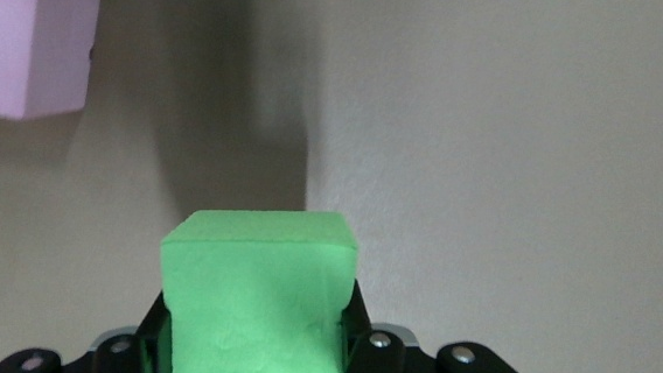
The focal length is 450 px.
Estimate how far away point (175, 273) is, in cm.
13.1
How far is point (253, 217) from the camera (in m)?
0.16
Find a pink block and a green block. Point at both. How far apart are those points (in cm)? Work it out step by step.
Pink block: pixel (7, 16), depth: about 16.6 cm
Green block: pixel (259, 283), depth: about 13.1 cm
Gap in the image plane: about 12.9 cm
Depth gap = 16.6 - 13.1 = 3.5 cm
Total distance = sqrt(gap in the image plane^2 + depth gap^2) = sqrt(12.9^2 + 3.5^2) = 13.4 cm
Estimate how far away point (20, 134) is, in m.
0.23
